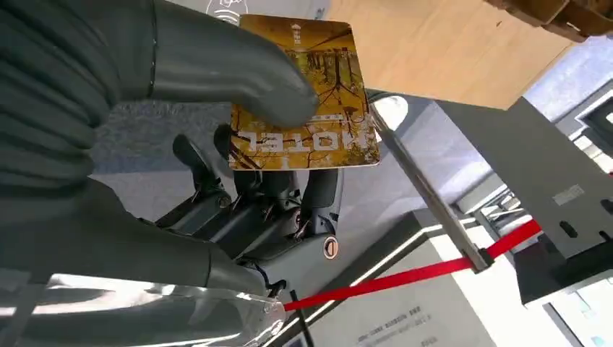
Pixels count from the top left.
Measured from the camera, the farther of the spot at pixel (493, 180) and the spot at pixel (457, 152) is the spot at pixel (493, 180).
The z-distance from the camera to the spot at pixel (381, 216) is 1.99 m.
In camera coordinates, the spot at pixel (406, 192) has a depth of 1.87 m.
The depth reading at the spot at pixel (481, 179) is 2.29 m.
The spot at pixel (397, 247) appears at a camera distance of 2.08 m.
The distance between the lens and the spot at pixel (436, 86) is 0.37 m.
